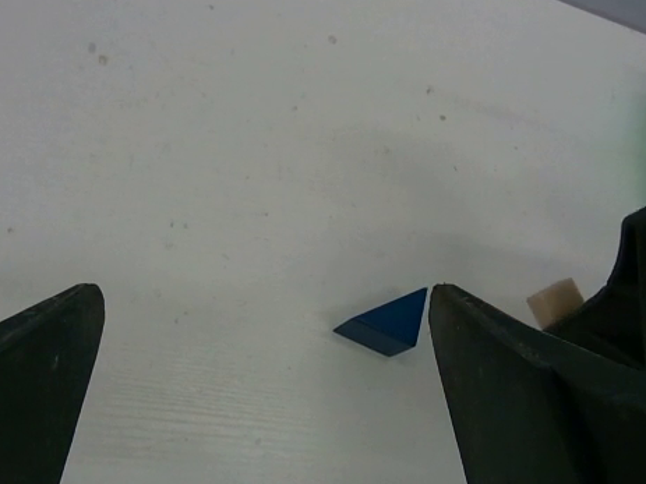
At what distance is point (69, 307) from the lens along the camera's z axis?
0.123m

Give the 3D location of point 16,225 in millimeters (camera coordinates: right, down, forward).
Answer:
(-167, -9, 284)

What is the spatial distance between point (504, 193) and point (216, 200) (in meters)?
0.232

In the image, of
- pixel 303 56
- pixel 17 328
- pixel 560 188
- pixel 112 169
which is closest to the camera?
pixel 17 328

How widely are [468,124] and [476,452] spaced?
0.372m

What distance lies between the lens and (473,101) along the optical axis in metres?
0.468

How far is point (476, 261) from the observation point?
0.398 meters

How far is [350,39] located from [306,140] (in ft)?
0.377

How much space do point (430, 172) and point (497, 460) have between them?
0.324 m

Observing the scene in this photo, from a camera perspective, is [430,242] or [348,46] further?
[348,46]

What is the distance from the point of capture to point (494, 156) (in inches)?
17.71

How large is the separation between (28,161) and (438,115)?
0.999ft

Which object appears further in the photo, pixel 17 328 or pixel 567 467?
pixel 17 328

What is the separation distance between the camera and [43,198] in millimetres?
296

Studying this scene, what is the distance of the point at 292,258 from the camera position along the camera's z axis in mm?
341

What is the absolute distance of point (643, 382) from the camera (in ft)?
0.272

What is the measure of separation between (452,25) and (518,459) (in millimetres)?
473

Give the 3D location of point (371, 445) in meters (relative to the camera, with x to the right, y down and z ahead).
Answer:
(0.028, 0.116, 0.313)

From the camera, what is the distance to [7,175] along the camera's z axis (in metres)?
0.293

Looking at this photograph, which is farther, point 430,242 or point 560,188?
point 560,188

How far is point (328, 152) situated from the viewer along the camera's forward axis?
0.386 m

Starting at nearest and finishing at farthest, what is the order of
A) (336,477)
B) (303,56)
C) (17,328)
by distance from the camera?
1. (17,328)
2. (336,477)
3. (303,56)

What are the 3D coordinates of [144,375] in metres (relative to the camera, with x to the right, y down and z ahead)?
(-0.093, 0.070, 0.280)
